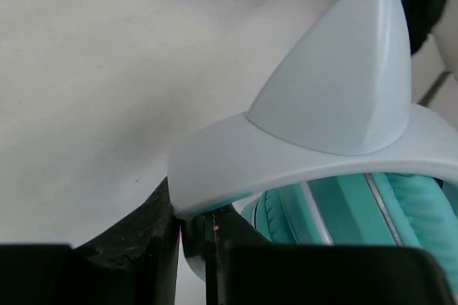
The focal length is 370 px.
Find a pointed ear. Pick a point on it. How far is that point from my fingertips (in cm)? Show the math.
Where the fingertips would meet: at (193, 187), depth ≈ 14.9 cm
Pointed ear: at (337, 96), depth ≈ 9.9 cm
Ahead = object depth − fingertip depth = 9.9 − 14.9 = -5.0 cm
Right of the fingertips ≈ 4.1 cm
Down from the fingertips ≈ -3.0 cm
Distance = √(ahead² + right² + down²) = √((-5.0)² + 4.1² + (-3.0)²) = 7.1 cm
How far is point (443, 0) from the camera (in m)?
0.557
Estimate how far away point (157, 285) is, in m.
0.083
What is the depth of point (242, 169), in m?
0.107
